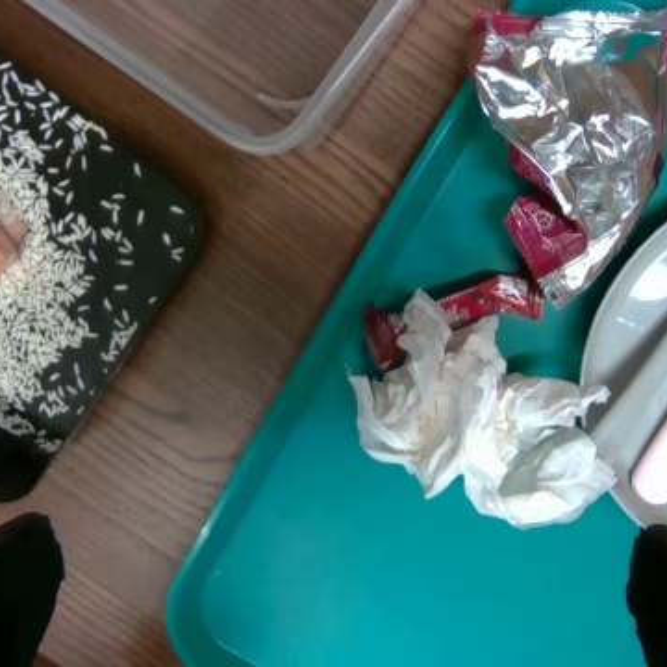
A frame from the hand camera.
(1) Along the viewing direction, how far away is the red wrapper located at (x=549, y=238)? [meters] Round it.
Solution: 0.25 m
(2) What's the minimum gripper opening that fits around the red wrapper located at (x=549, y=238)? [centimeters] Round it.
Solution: 2 cm
